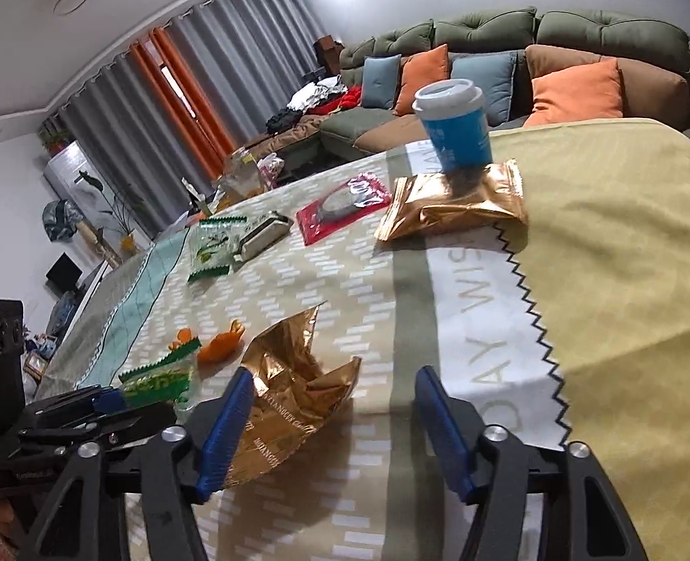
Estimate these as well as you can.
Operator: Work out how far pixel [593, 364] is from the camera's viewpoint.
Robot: 9.7 centimeters.
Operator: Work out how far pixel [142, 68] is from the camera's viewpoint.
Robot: 231.5 centimeters.
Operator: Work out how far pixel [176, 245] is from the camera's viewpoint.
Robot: 37.3 centimeters.
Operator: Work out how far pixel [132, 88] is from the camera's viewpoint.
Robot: 239.6 centimeters.
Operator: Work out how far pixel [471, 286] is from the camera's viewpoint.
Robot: 15.9 centimeters.
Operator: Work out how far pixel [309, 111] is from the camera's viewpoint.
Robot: 248.1 centimeters.
